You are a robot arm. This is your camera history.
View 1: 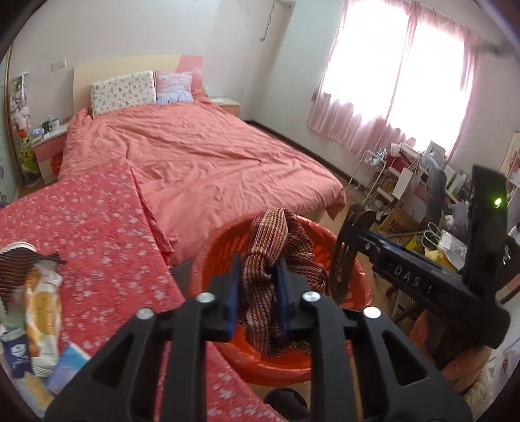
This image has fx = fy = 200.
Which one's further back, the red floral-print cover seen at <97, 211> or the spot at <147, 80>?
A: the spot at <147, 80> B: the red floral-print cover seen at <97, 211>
A: the spot at <147, 80>
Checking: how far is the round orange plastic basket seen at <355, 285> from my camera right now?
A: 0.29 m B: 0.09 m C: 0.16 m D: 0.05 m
A: 0.29 m
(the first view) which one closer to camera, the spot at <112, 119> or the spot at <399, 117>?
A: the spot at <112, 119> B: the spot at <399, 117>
A: the spot at <112, 119>
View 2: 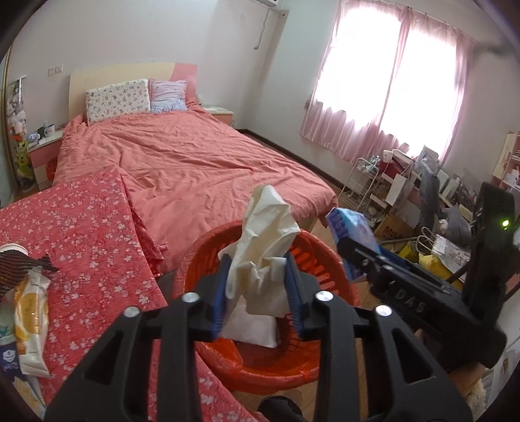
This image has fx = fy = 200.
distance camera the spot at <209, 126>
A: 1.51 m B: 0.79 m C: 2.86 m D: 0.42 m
A: 1.51 m
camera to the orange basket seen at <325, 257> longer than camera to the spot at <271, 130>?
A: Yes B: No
B: No
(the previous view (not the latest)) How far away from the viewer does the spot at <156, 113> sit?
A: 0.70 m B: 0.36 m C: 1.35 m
C: 1.35 m
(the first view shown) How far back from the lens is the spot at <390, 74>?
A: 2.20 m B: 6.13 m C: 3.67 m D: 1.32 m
D: 1.32 m
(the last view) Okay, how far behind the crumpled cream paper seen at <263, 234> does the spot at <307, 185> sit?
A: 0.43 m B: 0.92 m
B: 0.92 m
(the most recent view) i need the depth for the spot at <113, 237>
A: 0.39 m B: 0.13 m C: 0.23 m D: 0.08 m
C: 0.23 m
